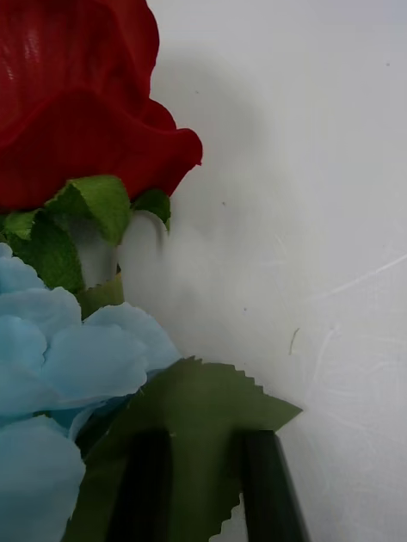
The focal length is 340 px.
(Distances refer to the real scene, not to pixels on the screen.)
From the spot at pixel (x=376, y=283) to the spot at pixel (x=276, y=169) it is 50 mm.
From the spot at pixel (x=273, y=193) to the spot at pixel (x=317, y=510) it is 102 mm.
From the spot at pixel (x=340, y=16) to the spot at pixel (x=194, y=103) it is 60 mm.
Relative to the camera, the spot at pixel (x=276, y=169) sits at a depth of 117 mm.
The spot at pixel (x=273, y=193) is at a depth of 116 mm.
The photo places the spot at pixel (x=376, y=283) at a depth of 109 mm.
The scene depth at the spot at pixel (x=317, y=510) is 103 mm.
